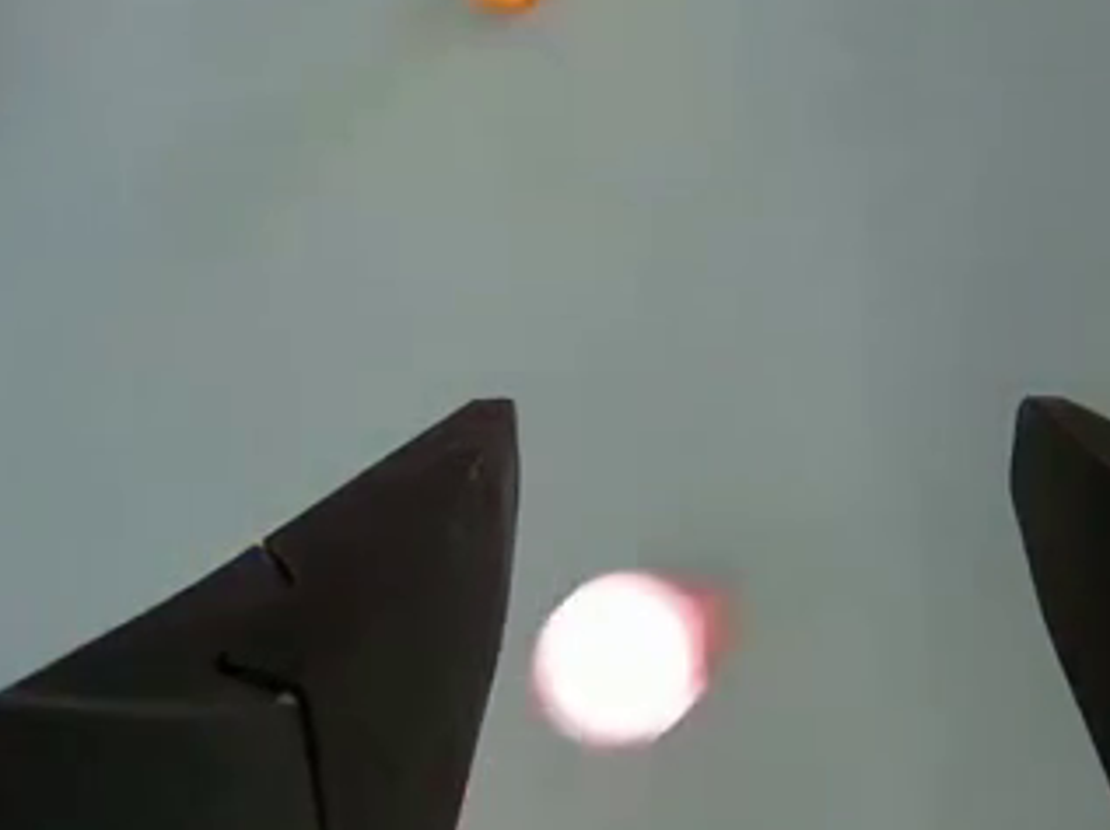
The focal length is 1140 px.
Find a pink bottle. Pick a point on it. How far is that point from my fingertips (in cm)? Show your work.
Where the fingertips would meet: at (798, 459), depth ≈ 10.9 cm
Pink bottle: at (621, 656), depth ≈ 19.0 cm
Forward = object depth - fingertip depth = 19.0 - 10.9 = 8.1 cm
Right of the fingertips ≈ -2.2 cm
Down from the fingertips ≈ 4.7 cm
Total distance = sqrt(forward^2 + right^2 + down^2) = sqrt(8.1^2 + (-2.2)^2 + 4.7^2) = 9.6 cm
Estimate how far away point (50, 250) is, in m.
0.296
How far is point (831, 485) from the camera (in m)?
0.253
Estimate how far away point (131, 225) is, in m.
0.294
